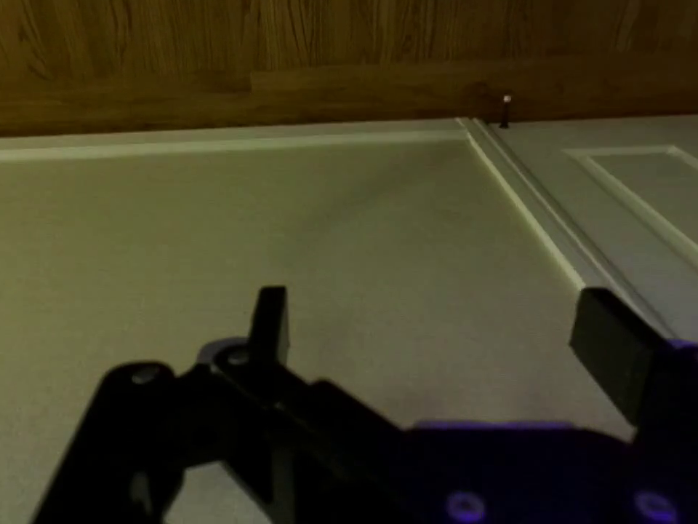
Which is closer to the camera if you compare the panelled door @ (691,204) and the point at (465,430)? The point at (465,430).
How far does the point at (9,63) lie from the point of view of this shot (millimetres)? Approximately 1248 mm.
Less than 500 mm between the lens and the beige wall @ (214,240)? No.
please estimate depth for the point at (42,418)
I need it in millimetres. Approximately 542 mm.
When you look at this photo, can you tell me which of the two, the point at (228,181) or the point at (392,106), is positioned farther away from the camera that took it? The point at (392,106).
Do you think the point at (669,92) or the point at (459,330) is closer to the camera? The point at (459,330).
